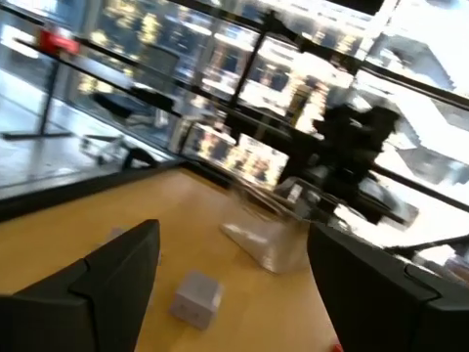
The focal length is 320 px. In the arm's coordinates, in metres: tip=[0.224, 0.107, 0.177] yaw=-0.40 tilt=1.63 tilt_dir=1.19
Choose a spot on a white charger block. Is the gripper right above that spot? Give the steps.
White charger block: at (194, 306)
Spot straight below the gripper: below the picture
Gap right in the picture ≈ 0.051 m
Gap up in the picture ≈ 0.182 m
Picture right, in the arm's axes = (cos(yaw), sin(yaw)) = (cos(-0.40), sin(-0.40)) = (0.921, -0.389)
Picture up, in the arm's axes = (-sin(yaw), cos(yaw)) = (0.389, 0.921)
Move = gap right · picture right + gap up · picture up = 0.051 · (0.921, -0.389) + 0.182 · (0.389, 0.921) = (0.118, 0.148) m
Target = tip + move = (0.224, 0.107) + (0.118, 0.148) = (0.342, 0.255) m
Distance to move = √(0.118² + 0.148²) = 0.189 m
Lined up (within 0.02 m)? 0.189 ≥ 0.02, so no
